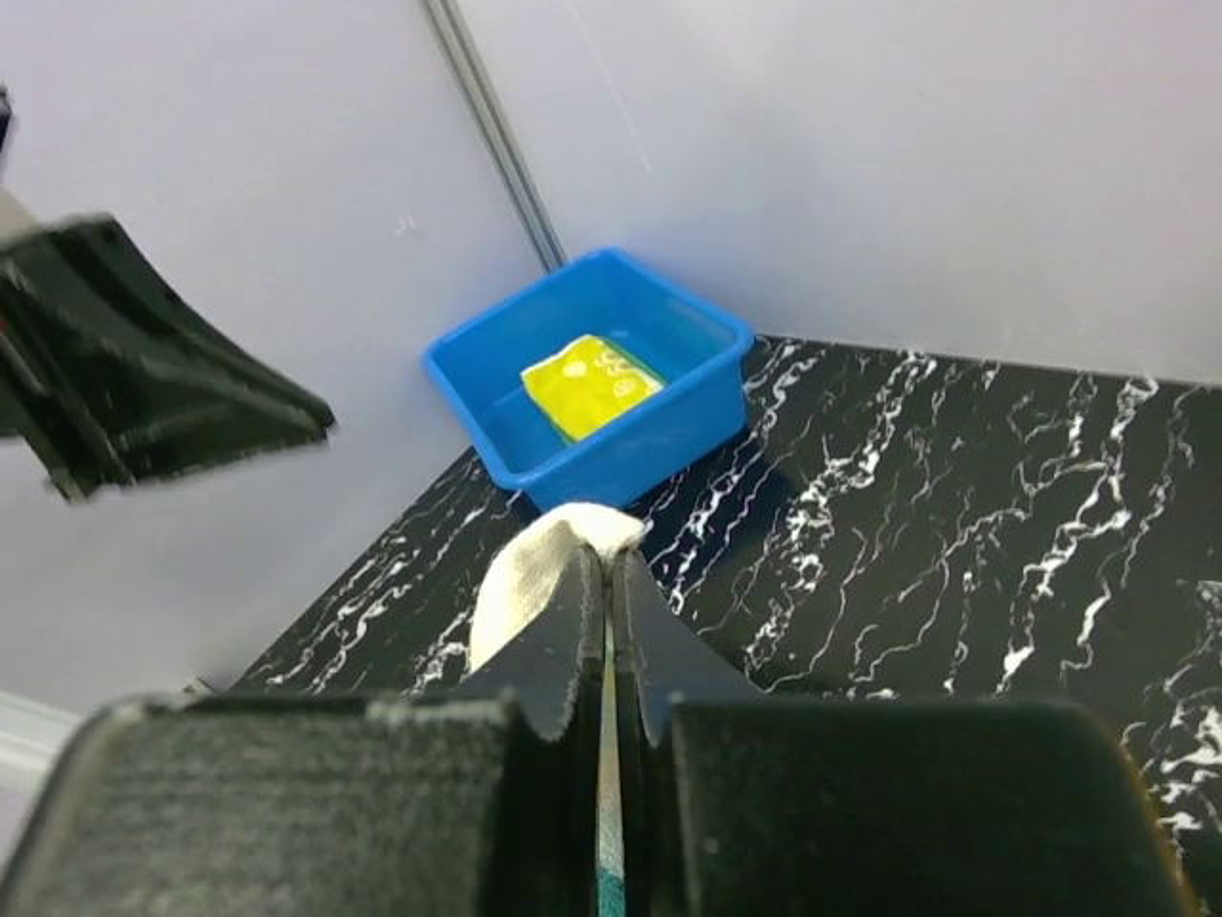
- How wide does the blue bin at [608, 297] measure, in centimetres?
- 30.4 centimetres
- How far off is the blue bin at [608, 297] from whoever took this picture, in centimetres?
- 106.2 centimetres
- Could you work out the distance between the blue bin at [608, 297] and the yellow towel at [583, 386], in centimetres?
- 16.8 centimetres
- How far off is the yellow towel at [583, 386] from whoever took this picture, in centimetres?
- 97.0 centimetres
